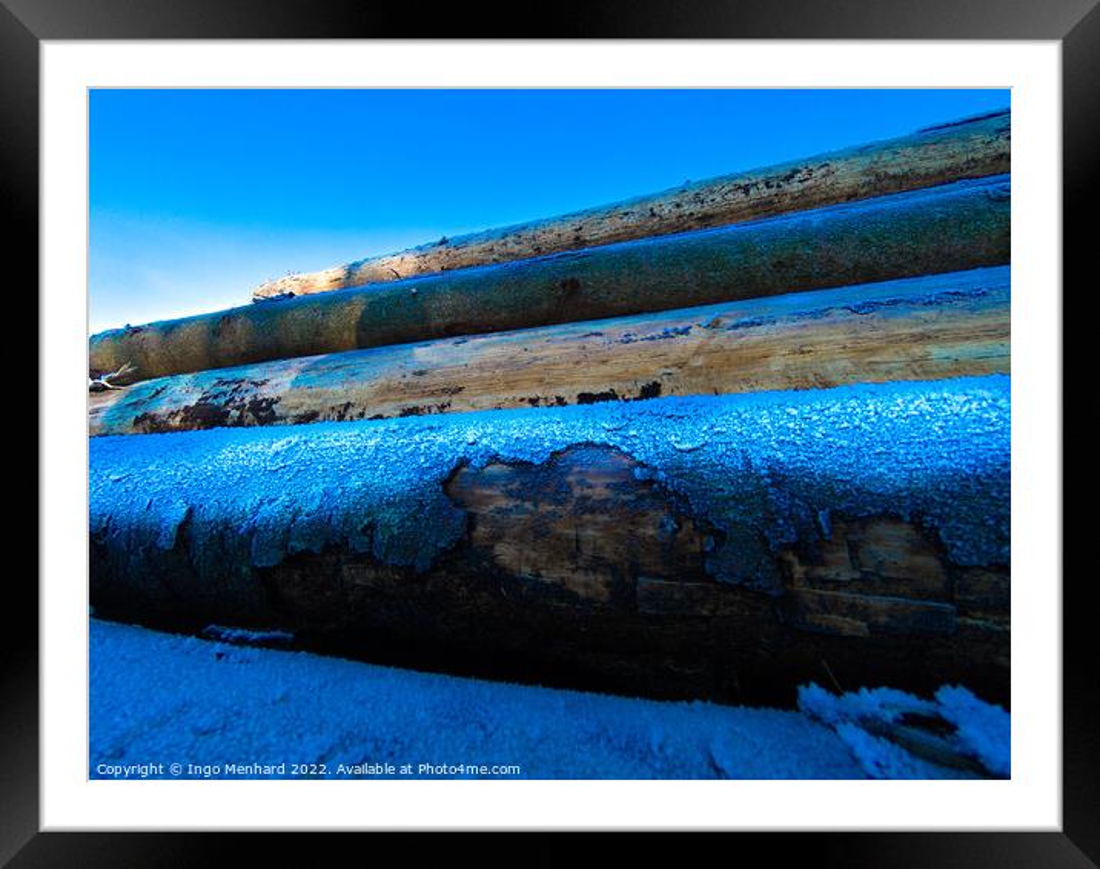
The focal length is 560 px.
Where along the depth axis is the log located at x=612, y=358, counting from the camera, in millimetres? Tell me briefly.
The camera is 1117mm from the log located at x=612, y=358.

